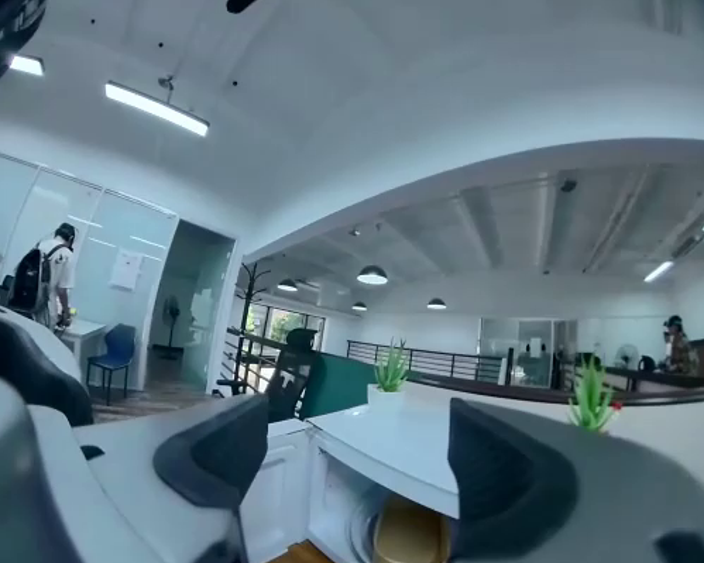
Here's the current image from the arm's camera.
Question: I wonder if the point at (449,130) is further away from the camera than the point at (274,171). Reply YES or NO.
Answer: NO

Question: How much distance separates the camera from the point at (380,455) (m)? Number only.
Answer: 0.20

Question: depth of the point at (208,249)
I need it in m. Number only.
Answer: 3.53

Question: The point at (305,178) — depth (m)? Number only.
Answer: 2.47

